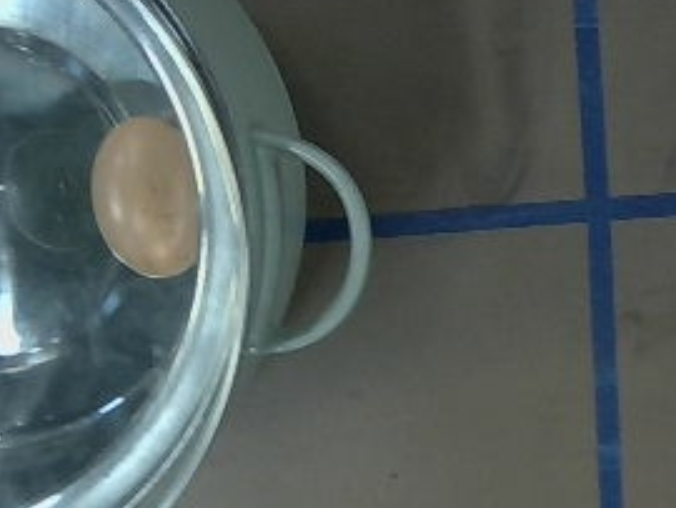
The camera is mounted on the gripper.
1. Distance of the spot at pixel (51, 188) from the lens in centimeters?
44.9
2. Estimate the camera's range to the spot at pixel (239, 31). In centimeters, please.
41.3
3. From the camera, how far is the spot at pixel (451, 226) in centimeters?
48.3
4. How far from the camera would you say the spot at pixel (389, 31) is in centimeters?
47.2
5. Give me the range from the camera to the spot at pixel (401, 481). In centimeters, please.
50.4
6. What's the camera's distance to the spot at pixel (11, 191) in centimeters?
45.0
